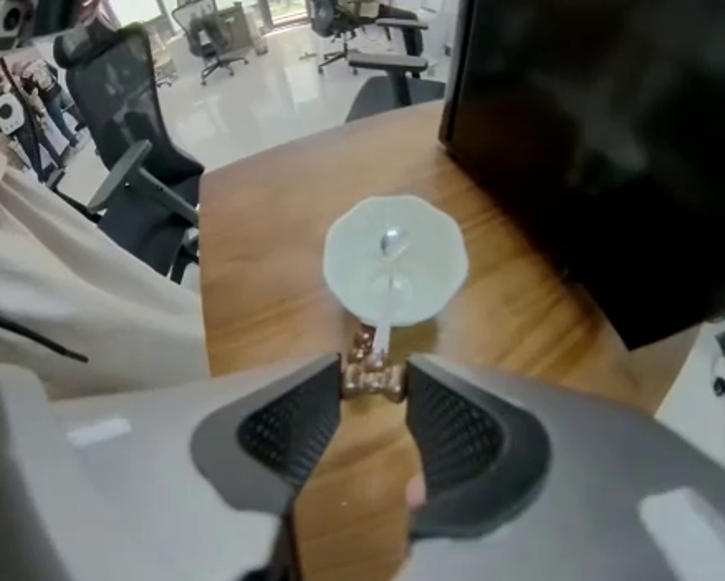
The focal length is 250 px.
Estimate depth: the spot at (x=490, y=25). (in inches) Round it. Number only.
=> 5
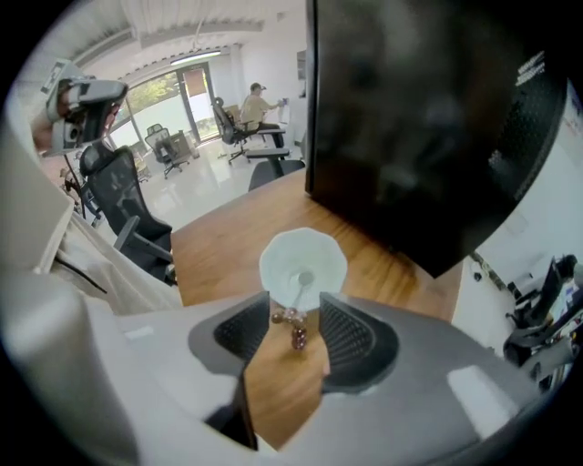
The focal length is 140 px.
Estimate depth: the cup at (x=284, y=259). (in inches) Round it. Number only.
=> 7
